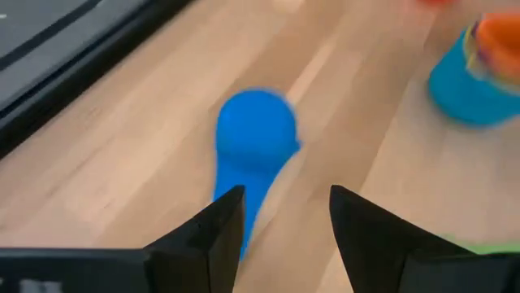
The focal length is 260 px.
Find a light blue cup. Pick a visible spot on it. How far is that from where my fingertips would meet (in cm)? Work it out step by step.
Where the fingertips would meet: pixel (286, 195), depth ≈ 11.0 cm
Light blue cup: pixel (474, 101), depth ≈ 22.0 cm
Forward = object depth - fingertip depth = 22.0 - 11.0 = 11.0 cm
Right of the fingertips ≈ 17.0 cm
Down from the fingertips ≈ -6.0 cm
Distance = sqrt(forward^2 + right^2 + down^2) = sqrt(11.0^2 + 17.0^2 + (-6.0)^2) = 21.1 cm
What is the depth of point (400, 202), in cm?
20.4
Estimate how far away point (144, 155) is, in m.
0.203
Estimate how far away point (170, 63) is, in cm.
24.9
